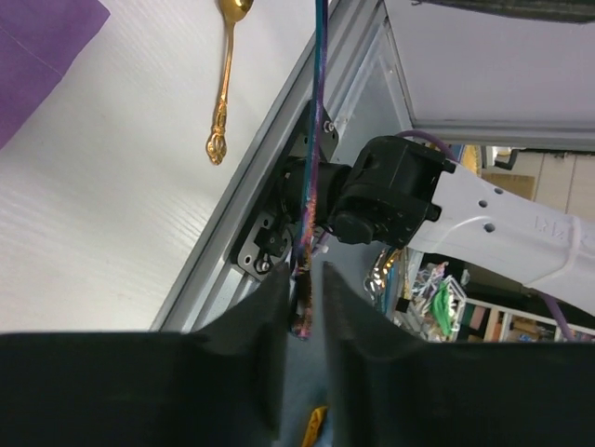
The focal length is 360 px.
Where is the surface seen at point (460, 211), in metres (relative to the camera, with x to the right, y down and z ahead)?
(0.120, -0.009, 0.275)

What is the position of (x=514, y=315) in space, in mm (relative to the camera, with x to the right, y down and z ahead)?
(2054, 880, 3481)

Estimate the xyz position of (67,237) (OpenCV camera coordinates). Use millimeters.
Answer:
(-140, 8, 214)

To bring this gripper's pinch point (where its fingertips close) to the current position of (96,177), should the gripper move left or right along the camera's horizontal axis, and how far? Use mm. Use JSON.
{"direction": "left", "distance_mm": 128}

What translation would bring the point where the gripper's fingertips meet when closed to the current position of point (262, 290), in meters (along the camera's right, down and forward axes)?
(-0.013, 0.001, -0.039)

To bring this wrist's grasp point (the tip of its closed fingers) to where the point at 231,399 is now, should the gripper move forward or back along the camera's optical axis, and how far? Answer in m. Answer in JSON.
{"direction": "back", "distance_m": 0.098}

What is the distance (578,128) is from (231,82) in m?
0.535

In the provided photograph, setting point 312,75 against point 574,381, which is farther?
point 312,75

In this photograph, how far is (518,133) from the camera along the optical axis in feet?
1.940

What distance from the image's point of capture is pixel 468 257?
0.290 metres

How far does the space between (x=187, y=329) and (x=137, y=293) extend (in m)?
0.062

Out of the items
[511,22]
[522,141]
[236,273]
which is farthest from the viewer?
[522,141]

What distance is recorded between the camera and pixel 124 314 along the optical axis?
0.255 meters

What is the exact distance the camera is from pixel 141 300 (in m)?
0.265

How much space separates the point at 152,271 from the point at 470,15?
1.630 ft

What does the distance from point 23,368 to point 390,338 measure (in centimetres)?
6.1

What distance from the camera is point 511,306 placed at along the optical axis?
3.530m

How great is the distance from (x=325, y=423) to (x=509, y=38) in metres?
0.583

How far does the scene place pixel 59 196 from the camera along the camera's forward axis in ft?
0.678

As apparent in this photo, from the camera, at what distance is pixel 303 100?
1.258 feet

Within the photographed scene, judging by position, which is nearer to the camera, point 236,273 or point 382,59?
point 236,273

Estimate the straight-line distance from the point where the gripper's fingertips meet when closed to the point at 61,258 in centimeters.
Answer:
15.8

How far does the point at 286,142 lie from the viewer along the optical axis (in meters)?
0.373

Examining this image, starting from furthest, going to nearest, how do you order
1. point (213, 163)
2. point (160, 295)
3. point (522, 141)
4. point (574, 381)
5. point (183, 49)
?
point (522, 141) > point (213, 163) > point (160, 295) > point (183, 49) > point (574, 381)

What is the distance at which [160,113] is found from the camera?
0.252 metres

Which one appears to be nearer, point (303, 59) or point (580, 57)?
point (303, 59)

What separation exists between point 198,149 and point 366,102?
0.304 metres
